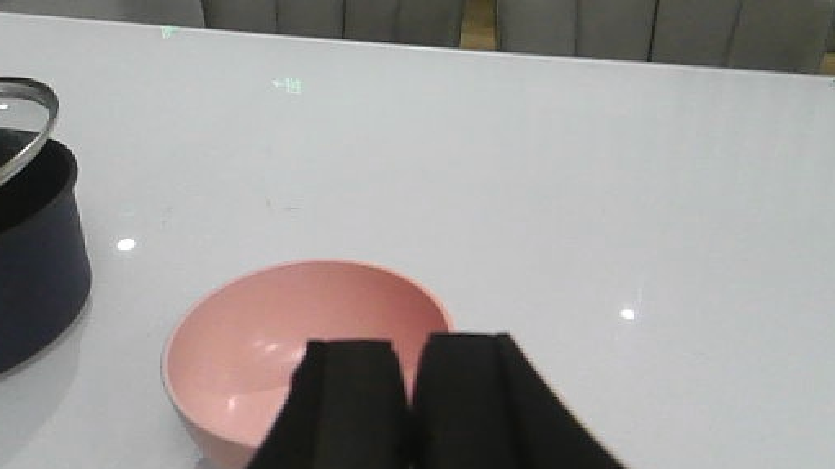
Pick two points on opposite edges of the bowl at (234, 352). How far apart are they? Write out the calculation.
True span ≈ 12.9 cm
Edge pixels: (176, 405), (420, 287)
Apparent span = sqrt((420 - 176)^2 + (405 - 287)^2) = 271 px
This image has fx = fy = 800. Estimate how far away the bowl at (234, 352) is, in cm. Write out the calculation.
Distance = focal length * true span / apparent span = 800 * 12.9 / 271 = 38.1 cm
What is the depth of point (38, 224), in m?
0.427
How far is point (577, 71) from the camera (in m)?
0.840
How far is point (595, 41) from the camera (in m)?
1.240
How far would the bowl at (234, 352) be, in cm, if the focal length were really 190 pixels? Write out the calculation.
Distance = focal length * true span / apparent span = 190 * 12.9 / 271 = 9.0 cm
